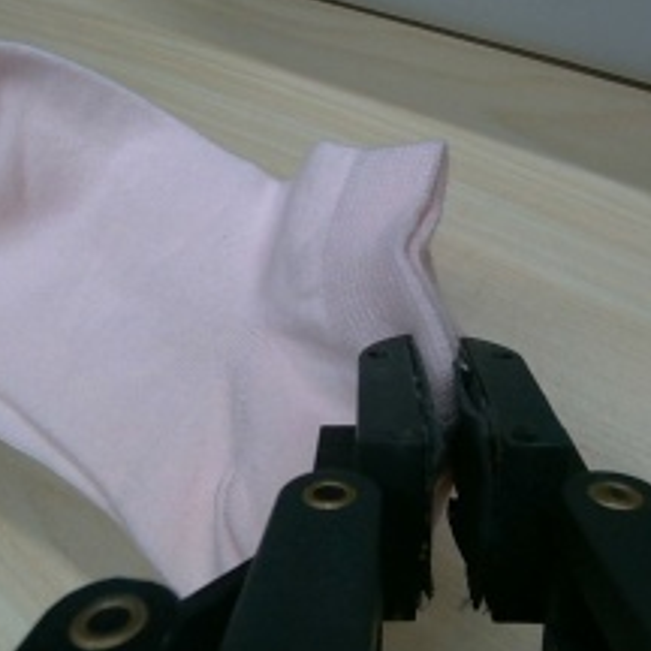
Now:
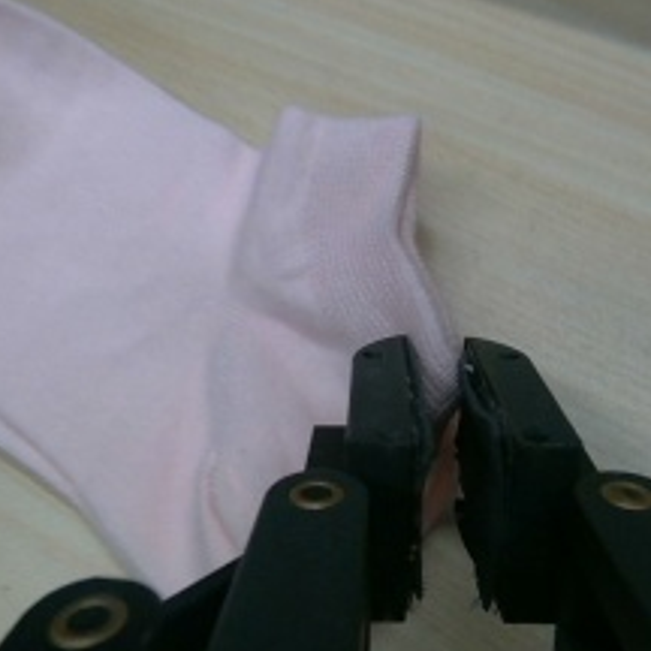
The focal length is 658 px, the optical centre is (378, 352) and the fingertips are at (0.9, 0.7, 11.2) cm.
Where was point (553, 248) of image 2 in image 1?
[493, 307]
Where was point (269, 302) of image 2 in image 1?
[287, 322]
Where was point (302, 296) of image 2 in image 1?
[316, 314]
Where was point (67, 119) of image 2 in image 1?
[112, 162]
